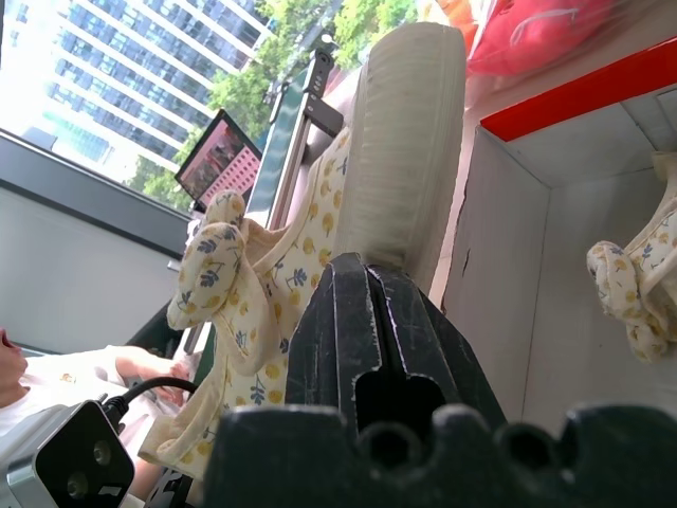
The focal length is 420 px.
Pick the farther one: the spot at pixel x=331, y=296 or the spot at pixel x=634, y=314.
Answer:
spot at pixel x=634, y=314
Estimate the distance from the camera to the spot at pixel x=583, y=119. In cm, please.
Answer:
22
What's the distance from my viewpoint to the spot at pixel x=433, y=114? In cm, please.
Answer:
10
Work out how far the spot at pixel x=227, y=383 is from the camera's viewpoint. In cm, please.
Answer:
17
does the spot at pixel x=619, y=194 sit closer to the lens than the spot at pixel x=395, y=326 does
Answer:
nope
